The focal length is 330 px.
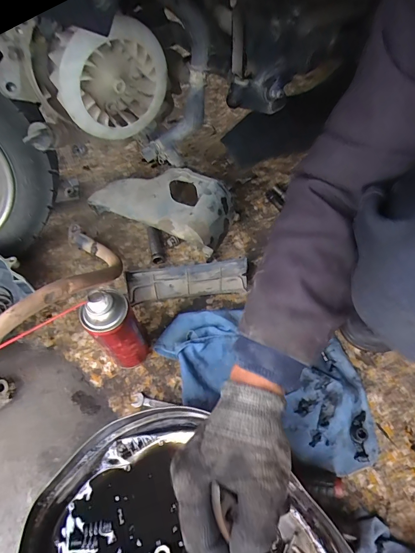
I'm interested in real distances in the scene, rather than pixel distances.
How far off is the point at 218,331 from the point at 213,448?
28.9 centimetres

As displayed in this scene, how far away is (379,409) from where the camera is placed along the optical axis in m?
0.467

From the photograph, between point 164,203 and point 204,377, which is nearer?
point 204,377

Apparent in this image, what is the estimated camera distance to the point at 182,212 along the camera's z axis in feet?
1.881

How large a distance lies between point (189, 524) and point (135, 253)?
0.473 m

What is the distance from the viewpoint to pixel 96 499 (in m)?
0.407

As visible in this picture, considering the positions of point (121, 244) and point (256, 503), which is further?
point (121, 244)

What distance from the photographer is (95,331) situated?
387mm

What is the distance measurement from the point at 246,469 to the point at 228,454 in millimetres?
14

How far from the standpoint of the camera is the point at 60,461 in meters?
0.447

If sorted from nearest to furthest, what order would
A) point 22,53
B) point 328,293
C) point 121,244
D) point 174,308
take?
point 328,293 < point 22,53 < point 174,308 < point 121,244

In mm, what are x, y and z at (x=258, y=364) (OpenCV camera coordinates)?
(39, 68, 259)

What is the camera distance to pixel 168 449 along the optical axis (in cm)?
42.6

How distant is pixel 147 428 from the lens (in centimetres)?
42.3

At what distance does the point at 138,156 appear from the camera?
2.486ft

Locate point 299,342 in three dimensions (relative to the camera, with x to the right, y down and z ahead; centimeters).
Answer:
(7.2, 5.2, 26.2)

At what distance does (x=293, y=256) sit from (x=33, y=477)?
44.0cm

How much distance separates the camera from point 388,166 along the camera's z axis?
244mm

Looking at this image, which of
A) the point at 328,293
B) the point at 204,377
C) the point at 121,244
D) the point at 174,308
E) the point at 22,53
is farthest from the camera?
the point at 121,244

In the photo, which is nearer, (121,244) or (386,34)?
(386,34)

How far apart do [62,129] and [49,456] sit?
0.424 m

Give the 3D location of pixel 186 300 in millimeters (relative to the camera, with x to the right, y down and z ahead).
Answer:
(-36, 41, 573)

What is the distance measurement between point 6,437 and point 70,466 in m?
0.133
